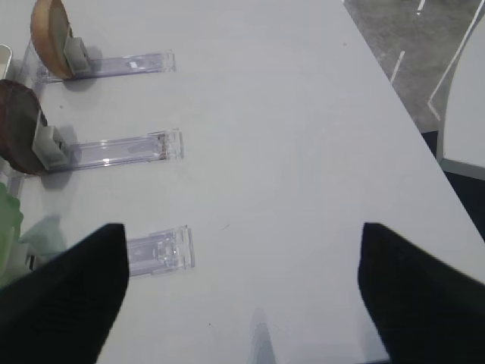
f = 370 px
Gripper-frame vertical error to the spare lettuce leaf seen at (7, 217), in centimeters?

down 7.7

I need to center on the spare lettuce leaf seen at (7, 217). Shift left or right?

left

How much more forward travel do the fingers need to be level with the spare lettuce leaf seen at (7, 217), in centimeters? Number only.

16.1

